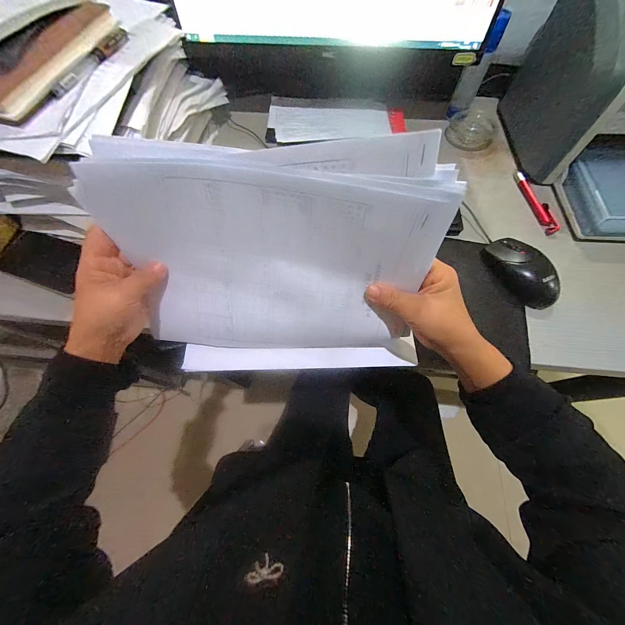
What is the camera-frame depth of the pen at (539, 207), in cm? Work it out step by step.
Edge pixels: (518, 170), (555, 233)
True span across the view ≈ 11.9 cm
Span in the image = √((555 − 518)² + (233 − 170)²) = 73 px
Focal length ≈ 260 px
Depth = focal length × true span ÷ span in the image = 260 × 11.9 ÷ 73 = 42.4 cm
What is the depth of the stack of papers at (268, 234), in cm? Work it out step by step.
Edge pixels: (74, 198), (464, 189)
True span across the view ≈ 40.3 cm
Span in the image = √((464 − 74)² + (198 − 189)²) = 390 px
Depth = focal length × true span ÷ span in the image = 260 × 40.3 ÷ 390 = 26.9 cm
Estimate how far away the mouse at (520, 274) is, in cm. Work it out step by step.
Edge pixels: (496, 240), (554, 303)
True span across the view ≈ 11.7 cm
Span in the image = √((554 − 496)² + (303 − 240)²) = 86 px
Depth = focal length × true span ÷ span in the image = 260 × 11.7 ÷ 86 = 35.4 cm
